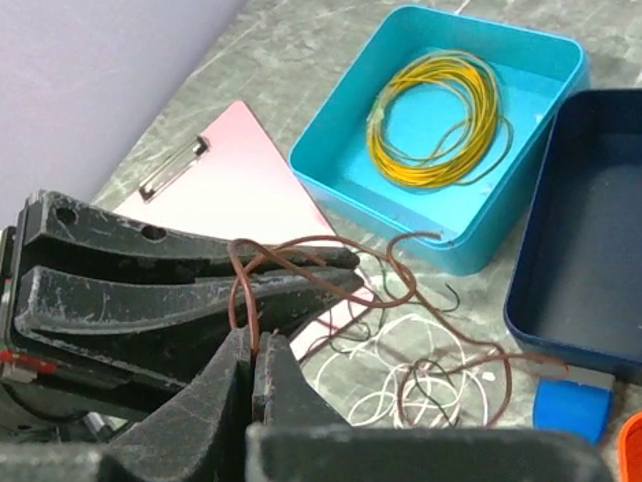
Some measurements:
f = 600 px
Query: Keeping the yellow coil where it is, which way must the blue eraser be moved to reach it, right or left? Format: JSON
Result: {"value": "left"}
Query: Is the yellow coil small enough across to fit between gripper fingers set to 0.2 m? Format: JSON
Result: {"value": true}
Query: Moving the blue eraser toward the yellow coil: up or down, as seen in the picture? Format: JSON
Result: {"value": "up"}
